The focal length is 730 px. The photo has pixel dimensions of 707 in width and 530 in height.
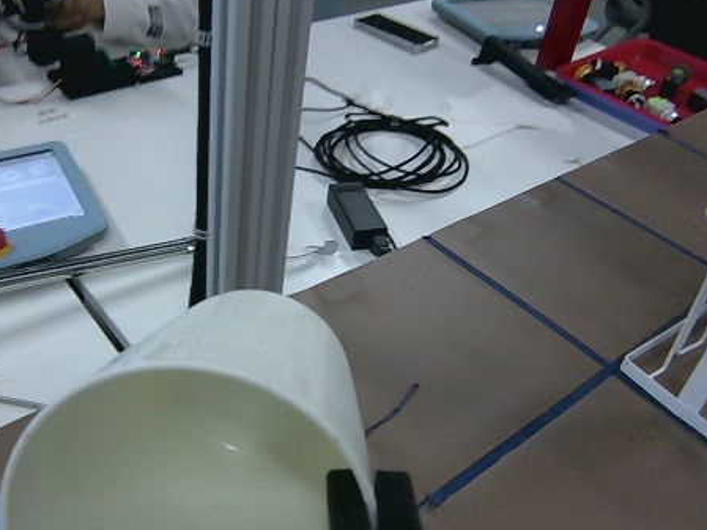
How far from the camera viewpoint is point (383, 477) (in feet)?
0.519

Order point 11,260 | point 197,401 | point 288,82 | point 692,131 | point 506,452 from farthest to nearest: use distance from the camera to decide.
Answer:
point 692,131 → point 11,260 → point 506,452 → point 288,82 → point 197,401

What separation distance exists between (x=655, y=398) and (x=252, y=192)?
39.7 centimetres

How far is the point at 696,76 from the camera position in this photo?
1.388 m

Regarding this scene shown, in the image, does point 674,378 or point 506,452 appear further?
point 674,378

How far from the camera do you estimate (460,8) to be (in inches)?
59.38

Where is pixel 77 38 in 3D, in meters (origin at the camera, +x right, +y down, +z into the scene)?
(-0.416, -0.342, 1.081)

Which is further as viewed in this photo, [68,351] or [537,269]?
[537,269]

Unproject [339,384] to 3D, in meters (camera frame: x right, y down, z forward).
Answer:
(-0.003, 0.028, 0.173)

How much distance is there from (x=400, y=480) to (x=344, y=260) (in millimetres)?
715

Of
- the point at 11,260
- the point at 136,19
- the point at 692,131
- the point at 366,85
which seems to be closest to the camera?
the point at 11,260

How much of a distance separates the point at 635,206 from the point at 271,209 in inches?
20.78

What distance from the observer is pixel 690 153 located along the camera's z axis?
102.9cm

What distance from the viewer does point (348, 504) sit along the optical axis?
14.3 centimetres

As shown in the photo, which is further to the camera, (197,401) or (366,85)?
(366,85)

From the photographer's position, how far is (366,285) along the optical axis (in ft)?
2.367

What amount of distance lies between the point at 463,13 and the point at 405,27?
12.9cm

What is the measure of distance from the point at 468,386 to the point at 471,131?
62.1cm

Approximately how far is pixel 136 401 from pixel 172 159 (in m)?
0.837

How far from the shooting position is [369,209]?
0.910m

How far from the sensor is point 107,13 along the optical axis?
1.294 meters

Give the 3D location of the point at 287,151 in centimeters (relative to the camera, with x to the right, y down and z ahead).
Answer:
(-5.0, -8.5, 54.3)

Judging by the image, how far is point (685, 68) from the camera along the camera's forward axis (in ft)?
4.565
